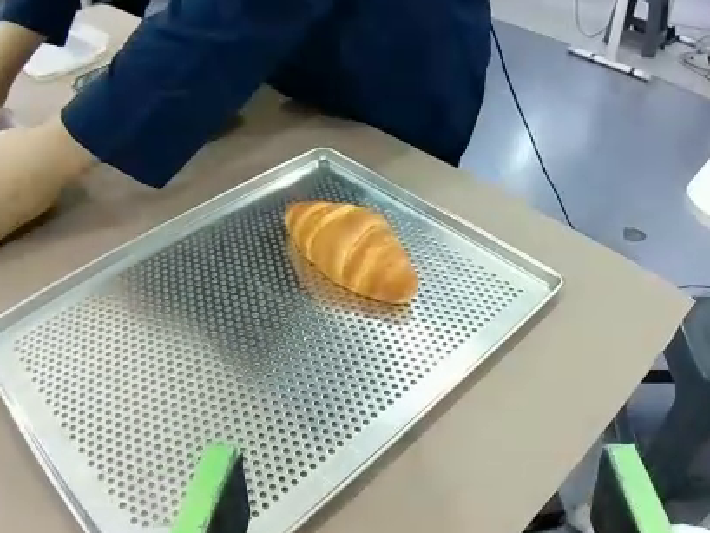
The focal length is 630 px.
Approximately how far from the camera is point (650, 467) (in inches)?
47.19

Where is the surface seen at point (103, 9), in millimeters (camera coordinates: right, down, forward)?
(-509, -506, 1112)

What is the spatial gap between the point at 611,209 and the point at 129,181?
1.879 meters

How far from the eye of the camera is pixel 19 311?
0.483 meters

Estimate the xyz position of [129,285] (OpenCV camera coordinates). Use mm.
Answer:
(-195, 16, 518)

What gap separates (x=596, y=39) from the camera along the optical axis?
11.300 ft

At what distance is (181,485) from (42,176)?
1.023 feet

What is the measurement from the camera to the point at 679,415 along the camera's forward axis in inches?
42.80

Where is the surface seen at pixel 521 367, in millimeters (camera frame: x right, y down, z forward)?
(124, 75, 454)

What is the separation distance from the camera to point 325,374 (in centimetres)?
44.9

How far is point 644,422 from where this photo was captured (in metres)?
1.408

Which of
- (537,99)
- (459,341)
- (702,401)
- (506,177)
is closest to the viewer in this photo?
(459,341)

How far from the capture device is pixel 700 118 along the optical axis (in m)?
2.708

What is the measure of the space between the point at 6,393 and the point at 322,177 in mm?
369

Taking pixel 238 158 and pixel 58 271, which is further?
pixel 238 158

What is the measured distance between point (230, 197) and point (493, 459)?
0.354 meters

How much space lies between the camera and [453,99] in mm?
730

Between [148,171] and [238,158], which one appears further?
[238,158]

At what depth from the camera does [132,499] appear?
1.211ft

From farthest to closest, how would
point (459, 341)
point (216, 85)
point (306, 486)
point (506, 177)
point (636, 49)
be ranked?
point (636, 49) > point (506, 177) > point (216, 85) > point (459, 341) > point (306, 486)

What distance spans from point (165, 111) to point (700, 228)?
209.3cm

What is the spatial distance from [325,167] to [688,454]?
957mm

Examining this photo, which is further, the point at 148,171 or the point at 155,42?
the point at 148,171
